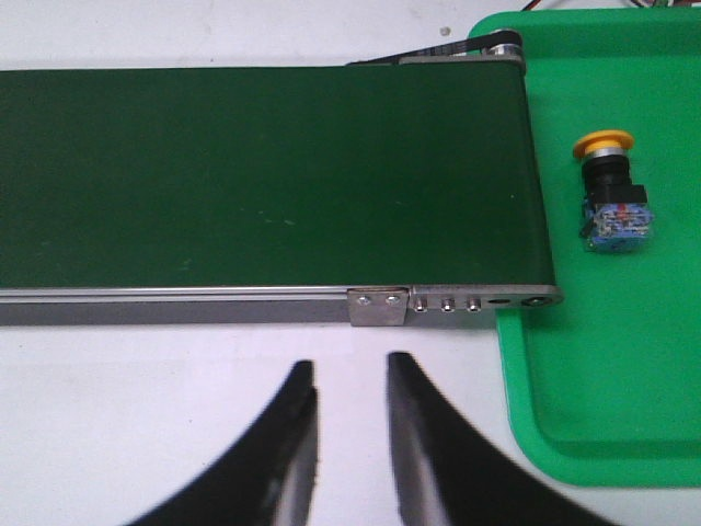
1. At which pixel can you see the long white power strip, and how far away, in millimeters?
I can't spot any long white power strip.
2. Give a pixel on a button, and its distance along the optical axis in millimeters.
612,192, 340 mm
